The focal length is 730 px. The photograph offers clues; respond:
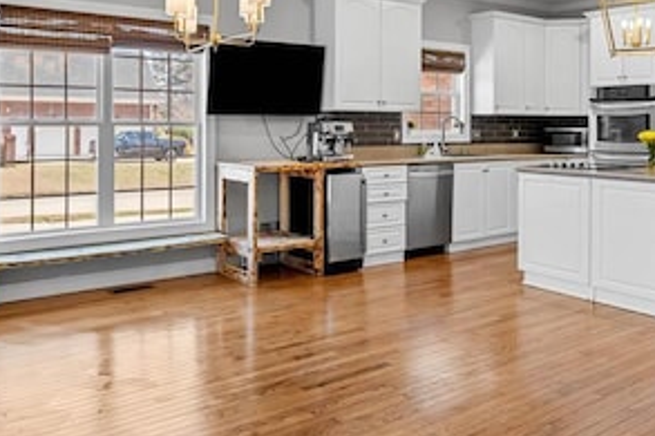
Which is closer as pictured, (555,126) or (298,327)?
(298,327)

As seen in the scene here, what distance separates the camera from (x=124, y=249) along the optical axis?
5.20 metres

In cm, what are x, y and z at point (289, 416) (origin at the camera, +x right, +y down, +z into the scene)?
(-16, 81, 313)

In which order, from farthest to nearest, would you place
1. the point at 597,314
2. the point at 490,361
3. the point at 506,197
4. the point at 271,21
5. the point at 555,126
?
the point at 555,126, the point at 506,197, the point at 271,21, the point at 597,314, the point at 490,361

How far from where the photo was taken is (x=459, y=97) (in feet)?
25.3

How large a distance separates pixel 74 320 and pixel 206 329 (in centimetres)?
85

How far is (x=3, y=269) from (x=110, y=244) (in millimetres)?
749

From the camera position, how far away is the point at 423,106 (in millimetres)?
7454

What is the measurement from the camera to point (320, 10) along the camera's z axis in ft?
20.5

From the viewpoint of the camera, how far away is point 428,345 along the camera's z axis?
4080 millimetres

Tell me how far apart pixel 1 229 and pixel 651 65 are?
19.5 ft

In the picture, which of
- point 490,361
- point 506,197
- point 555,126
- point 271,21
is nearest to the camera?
point 490,361

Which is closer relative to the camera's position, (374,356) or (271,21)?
(374,356)

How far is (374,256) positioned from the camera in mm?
6291

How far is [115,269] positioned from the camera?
546cm

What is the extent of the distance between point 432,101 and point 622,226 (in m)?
3.15

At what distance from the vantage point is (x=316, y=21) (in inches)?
248

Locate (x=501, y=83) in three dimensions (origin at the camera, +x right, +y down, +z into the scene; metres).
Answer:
(1.87, -1.45, 7.67)

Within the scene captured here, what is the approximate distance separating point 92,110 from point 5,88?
620 mm

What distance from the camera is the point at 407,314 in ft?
15.6

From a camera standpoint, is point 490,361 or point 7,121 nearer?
point 490,361

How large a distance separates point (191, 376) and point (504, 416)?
57.7 inches

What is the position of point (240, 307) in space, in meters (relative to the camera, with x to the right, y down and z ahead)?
(-0.58, 0.57, 4.92)
